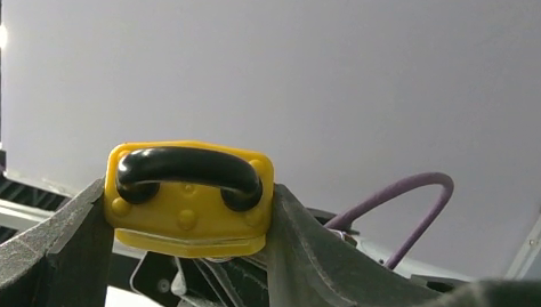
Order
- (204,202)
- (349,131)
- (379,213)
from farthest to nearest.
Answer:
(379,213) → (349,131) → (204,202)

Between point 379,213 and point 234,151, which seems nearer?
point 234,151

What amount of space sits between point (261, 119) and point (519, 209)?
405 mm

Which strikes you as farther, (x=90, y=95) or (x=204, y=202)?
(x=90, y=95)

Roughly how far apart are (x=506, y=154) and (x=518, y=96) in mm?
89

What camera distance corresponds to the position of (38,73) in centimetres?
75.5

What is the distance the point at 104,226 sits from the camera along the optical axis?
0.404ft

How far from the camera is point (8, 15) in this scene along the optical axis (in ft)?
2.337

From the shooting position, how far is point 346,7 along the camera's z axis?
2.165 ft

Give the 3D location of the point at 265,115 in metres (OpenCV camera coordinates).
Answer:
(-0.010, -0.057, 0.749)

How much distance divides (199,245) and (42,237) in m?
0.049

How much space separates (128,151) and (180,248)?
3.0 cm

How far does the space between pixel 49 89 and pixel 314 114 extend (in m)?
0.426

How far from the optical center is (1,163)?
859 millimetres

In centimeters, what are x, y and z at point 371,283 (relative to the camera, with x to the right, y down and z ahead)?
(1.5, 1.9, 7.7)

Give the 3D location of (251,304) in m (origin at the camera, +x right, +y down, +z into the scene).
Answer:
(-0.008, 0.060, 0.203)

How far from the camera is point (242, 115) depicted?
29.64 inches

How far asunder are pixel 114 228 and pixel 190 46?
1.999ft

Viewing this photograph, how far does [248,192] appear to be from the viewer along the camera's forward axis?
123 millimetres

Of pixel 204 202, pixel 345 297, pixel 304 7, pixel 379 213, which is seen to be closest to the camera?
pixel 345 297

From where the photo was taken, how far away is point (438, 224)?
2.662ft

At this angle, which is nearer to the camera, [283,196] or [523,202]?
[283,196]

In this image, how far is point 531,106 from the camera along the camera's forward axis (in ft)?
2.317
